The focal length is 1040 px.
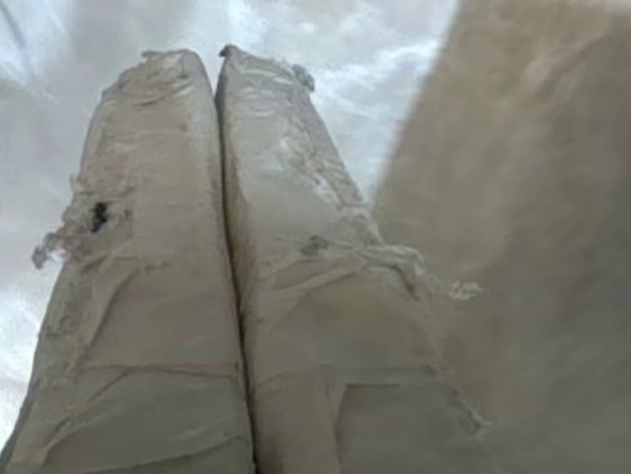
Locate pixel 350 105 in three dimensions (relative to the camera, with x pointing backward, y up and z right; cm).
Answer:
(-85.2, 10.7, 2.4)

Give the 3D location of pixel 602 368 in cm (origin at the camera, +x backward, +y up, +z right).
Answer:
(-59.4, -6.8, 14.7)

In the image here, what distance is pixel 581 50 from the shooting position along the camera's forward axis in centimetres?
66.0

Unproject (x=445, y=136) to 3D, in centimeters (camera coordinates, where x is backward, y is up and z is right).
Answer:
(-81.5, 7.8, 9.4)

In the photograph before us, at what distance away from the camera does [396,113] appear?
2.849 feet

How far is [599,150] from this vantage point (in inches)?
24.62

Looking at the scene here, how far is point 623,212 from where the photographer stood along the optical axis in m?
0.594

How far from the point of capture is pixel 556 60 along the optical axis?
686 mm

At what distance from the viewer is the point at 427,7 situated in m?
0.821

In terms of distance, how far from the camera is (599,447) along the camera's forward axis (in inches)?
22.95

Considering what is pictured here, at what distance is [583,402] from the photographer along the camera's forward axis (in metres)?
0.605

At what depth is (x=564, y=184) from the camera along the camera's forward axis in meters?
0.653
